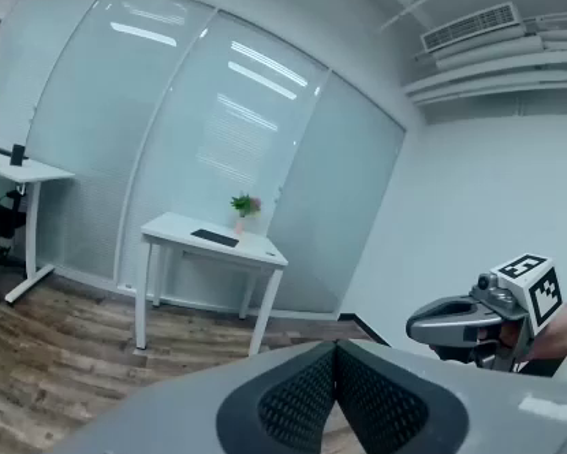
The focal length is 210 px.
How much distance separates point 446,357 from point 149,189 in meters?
1.905

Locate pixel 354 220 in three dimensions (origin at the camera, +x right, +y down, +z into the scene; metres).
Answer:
(0.746, -0.069, 2.089)

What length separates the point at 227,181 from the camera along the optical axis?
5.564ft

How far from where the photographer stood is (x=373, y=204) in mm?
2117

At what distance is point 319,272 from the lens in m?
2.087

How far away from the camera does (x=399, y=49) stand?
181.6 centimetres

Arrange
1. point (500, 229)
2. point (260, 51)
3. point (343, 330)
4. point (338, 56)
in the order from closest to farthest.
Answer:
point (500, 229) → point (260, 51) → point (338, 56) → point (343, 330)

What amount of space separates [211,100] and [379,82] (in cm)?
173.2

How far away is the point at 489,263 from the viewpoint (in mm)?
1129

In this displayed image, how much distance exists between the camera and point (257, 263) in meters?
1.236

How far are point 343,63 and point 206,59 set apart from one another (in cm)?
128.3

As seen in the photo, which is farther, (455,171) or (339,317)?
(339,317)

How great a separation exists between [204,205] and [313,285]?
1.289 meters

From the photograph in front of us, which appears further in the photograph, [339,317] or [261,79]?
[339,317]

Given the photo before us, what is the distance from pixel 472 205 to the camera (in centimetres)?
137.7

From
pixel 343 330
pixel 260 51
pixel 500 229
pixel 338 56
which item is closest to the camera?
pixel 500 229

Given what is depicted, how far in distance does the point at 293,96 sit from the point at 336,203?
3.553 ft

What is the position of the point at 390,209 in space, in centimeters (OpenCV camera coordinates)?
(121.1, -20.7, 214.6)

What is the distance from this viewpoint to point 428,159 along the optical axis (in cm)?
191.8

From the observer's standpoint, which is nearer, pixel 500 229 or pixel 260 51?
pixel 500 229

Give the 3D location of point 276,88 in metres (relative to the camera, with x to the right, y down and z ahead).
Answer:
(-0.109, -1.199, 1.638)

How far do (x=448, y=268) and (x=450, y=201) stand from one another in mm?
680

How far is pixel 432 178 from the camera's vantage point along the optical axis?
1.816 m
